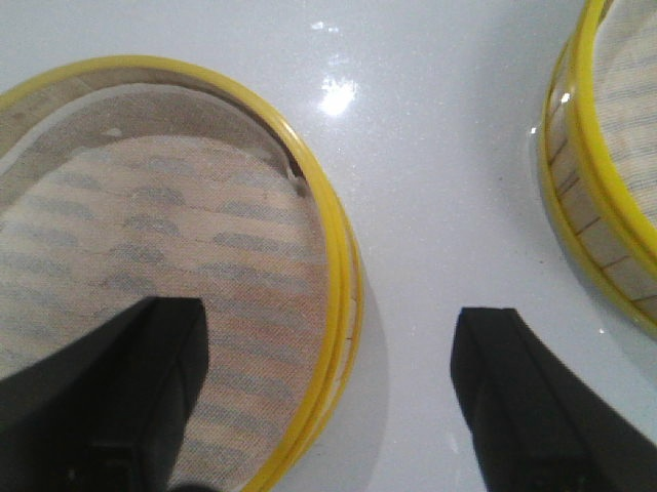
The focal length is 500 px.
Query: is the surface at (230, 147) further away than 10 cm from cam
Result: Yes.
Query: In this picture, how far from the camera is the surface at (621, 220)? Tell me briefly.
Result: The surface at (621, 220) sits about 18.8 cm away.
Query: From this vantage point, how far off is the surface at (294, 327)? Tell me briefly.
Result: Maybe 23.7 cm.
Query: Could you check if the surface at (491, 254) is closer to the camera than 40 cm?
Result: Yes.
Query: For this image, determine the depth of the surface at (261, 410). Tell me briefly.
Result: 23.0 cm from the camera.
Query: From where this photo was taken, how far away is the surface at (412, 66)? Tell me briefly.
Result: The camera is 28.7 cm from the surface at (412, 66).
